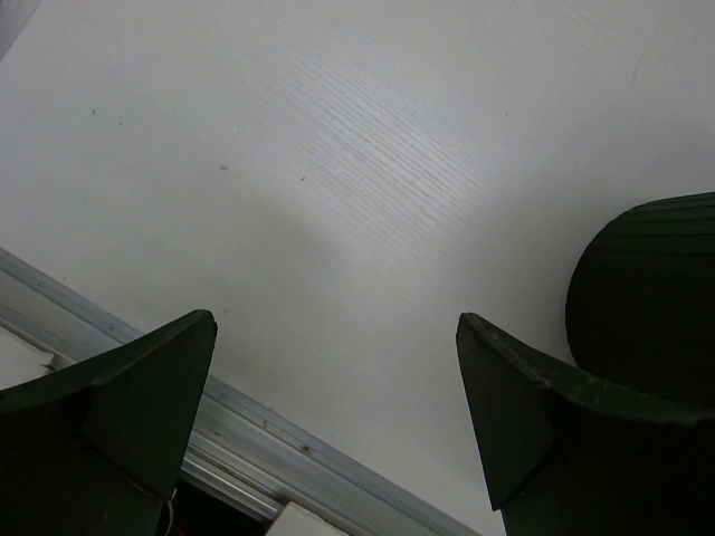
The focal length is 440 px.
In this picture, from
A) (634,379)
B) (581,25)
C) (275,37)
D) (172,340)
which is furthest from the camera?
(581,25)

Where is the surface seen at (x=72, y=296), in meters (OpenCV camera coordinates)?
(-0.202, 0.018, 0.317)

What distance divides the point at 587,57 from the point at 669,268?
18.3cm

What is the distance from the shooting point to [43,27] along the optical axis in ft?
0.945

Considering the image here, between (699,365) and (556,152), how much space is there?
18.8cm

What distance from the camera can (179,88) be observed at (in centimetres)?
30.4

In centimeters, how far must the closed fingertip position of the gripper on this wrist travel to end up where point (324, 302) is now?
18.8

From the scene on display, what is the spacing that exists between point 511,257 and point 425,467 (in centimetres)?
18.8

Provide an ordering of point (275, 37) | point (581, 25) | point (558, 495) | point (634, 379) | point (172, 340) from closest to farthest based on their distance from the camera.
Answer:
point (558, 495) → point (172, 340) → point (634, 379) → point (275, 37) → point (581, 25)

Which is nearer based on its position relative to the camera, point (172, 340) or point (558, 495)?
point (558, 495)

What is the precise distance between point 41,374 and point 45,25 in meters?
0.238

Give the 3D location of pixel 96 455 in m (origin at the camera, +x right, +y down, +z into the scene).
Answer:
(-0.048, 0.035, 0.083)

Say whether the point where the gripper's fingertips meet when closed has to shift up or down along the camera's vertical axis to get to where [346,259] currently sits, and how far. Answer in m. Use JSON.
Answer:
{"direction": "up", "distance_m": 0.026}

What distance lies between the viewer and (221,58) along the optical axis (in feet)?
1.002

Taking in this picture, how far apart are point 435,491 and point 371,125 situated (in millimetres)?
303

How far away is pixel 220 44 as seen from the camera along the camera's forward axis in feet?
0.997

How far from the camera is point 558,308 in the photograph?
363mm

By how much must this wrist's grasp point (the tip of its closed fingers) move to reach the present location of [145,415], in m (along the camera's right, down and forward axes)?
(-0.042, 0.017, -0.047)

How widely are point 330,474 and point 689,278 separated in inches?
11.27

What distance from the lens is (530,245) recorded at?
353 millimetres

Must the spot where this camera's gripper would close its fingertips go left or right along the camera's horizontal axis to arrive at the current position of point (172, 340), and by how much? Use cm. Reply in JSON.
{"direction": "left", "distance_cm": 4.2}

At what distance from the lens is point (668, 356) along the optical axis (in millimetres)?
249

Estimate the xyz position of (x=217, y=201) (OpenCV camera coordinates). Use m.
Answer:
(-0.095, -0.051, 0.317)

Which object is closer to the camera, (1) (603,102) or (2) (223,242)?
(2) (223,242)

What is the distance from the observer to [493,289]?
35.4cm

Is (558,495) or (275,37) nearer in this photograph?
(558,495)

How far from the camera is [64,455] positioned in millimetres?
74
